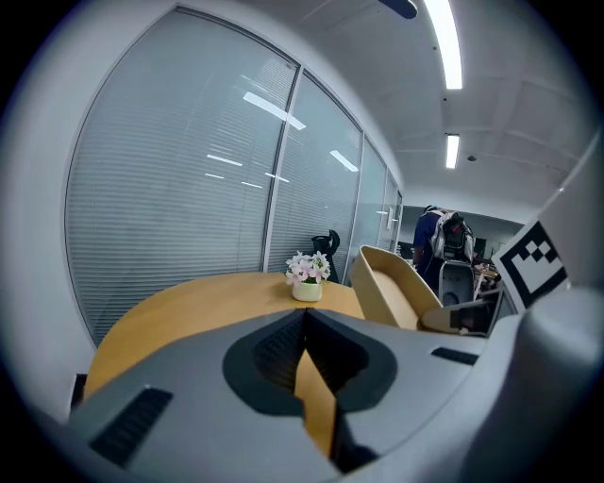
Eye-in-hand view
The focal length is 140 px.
Query: Give the pixel coordinates of any container. (Use "n/a" if it's out of view.)
Result: (392, 288)
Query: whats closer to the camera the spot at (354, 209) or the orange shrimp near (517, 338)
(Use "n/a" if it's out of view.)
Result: n/a
Query: Work out how far the spot at (322, 298) is from the spot at (213, 174). (in millimeters) No need to be exact. Digits only.
Result: 770
